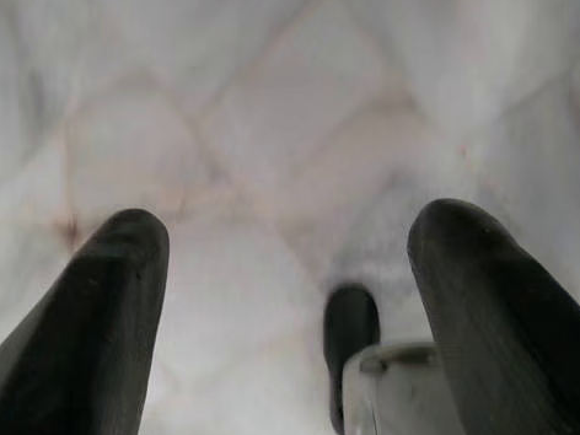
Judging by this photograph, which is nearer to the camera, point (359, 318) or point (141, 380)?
point (141, 380)

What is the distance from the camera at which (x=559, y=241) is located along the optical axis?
2.129 ft

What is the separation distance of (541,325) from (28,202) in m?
0.711

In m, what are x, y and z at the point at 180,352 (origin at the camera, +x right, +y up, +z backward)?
(-0.145, -0.178, -0.652)

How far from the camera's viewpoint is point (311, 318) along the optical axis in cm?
64.9

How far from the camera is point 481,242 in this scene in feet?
0.277

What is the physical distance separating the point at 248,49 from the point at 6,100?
0.347 meters

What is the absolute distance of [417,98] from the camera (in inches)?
25.70

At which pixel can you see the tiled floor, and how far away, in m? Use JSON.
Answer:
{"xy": [267, 92], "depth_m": 0.656}

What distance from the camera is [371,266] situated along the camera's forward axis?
0.649m

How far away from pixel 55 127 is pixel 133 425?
2.220ft

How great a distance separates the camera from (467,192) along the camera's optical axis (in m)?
0.651

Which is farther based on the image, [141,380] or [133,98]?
[133,98]

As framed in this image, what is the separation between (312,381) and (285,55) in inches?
16.80

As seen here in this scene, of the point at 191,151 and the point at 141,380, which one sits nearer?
the point at 141,380

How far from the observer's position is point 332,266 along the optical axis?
2.133ft

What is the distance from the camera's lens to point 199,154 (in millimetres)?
656

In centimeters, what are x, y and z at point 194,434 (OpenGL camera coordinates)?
(-12.5, -28.3, -64.8)
